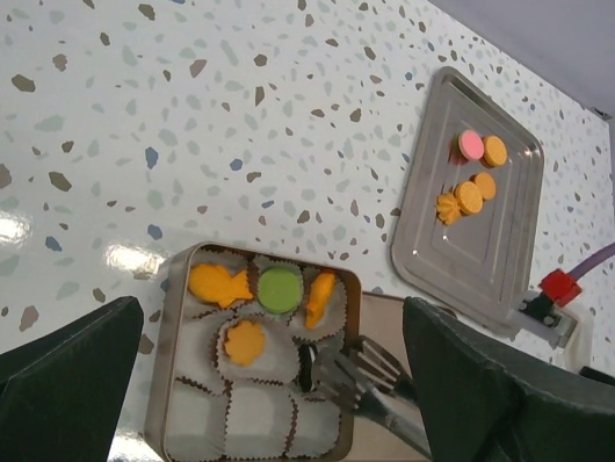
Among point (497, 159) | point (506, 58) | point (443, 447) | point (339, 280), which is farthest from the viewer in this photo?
point (506, 58)

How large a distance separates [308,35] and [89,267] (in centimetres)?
37.9

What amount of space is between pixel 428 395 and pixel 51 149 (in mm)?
388

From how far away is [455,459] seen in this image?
10.3cm

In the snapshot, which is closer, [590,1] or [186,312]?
[186,312]

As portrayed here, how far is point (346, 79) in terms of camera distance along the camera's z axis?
584 mm

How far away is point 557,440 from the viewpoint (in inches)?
2.52

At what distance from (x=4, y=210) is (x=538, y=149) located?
2.499 feet

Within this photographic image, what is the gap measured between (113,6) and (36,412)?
461mm

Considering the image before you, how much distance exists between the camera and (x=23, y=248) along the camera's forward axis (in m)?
0.36

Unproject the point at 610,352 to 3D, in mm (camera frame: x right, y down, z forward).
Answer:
(525, 210, 789)

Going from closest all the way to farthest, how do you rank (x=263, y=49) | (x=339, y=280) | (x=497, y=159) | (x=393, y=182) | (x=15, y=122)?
(x=15, y=122) < (x=339, y=280) < (x=263, y=49) < (x=393, y=182) < (x=497, y=159)

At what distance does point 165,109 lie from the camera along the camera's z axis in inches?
17.68

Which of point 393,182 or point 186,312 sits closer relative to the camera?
point 186,312

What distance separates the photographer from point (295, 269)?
464 mm

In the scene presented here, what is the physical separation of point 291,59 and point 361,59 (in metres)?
0.11

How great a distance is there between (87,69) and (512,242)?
61.5cm

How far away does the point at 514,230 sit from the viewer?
2.315ft

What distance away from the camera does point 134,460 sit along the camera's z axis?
377 millimetres

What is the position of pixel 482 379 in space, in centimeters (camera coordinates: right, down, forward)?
(3.4, 2.9, 8.8)

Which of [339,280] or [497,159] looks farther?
[497,159]

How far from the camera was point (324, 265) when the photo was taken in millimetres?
443

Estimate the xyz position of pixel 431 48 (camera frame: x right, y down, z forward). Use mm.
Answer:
(186, -276, 684)
